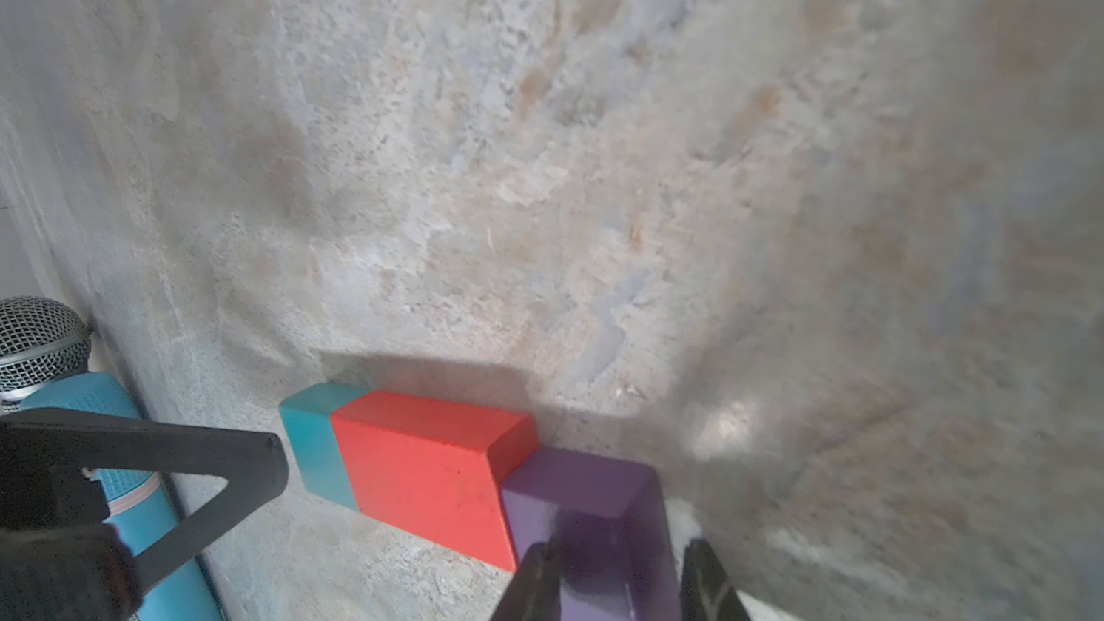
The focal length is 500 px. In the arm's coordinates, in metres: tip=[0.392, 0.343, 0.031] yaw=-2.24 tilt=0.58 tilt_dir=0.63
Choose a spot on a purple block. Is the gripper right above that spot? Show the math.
Purple block: pixel (588, 499)
Where the gripper would land: (622, 557)
Error right in the picture: about -0.007 m
Error up in the picture: about 0.010 m
Picture right, in the arm's axes = (cos(yaw), sin(yaw)) = (cos(-2.24), sin(-2.24)) = (-0.620, -0.784)
Picture up, in the arm's axes = (-sin(yaw), cos(yaw)) = (0.784, -0.620)
Move = error right * picture right + error up * picture up = -0.007 * (-0.620, -0.784) + 0.010 * (0.784, -0.620) = (0.012, -0.001) m
Target = tip + move = (0.392, 0.343) + (0.012, -0.001) = (0.404, 0.342) m
Distance to move = sqrt(0.012^2 + (-0.001)^2) = 0.012 m
Lined up (within 0.02 m)? 0.012 < 0.02, so yes
